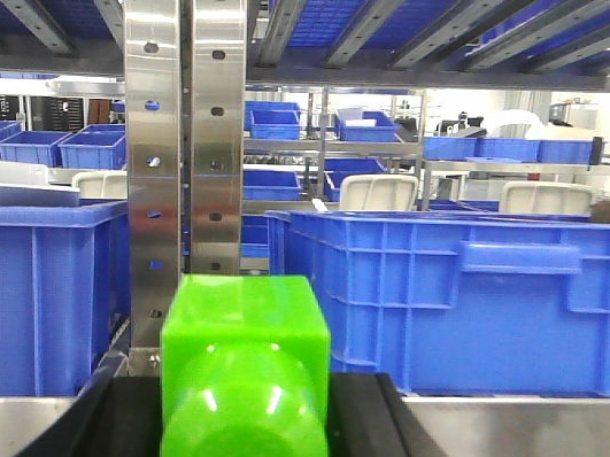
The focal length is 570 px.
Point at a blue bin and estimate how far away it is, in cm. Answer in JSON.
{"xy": [454, 299], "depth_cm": 48.0}
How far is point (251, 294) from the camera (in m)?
0.113
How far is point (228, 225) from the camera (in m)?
0.499
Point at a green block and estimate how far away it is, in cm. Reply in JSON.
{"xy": [244, 345], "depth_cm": 9.7}
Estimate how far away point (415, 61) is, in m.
1.158
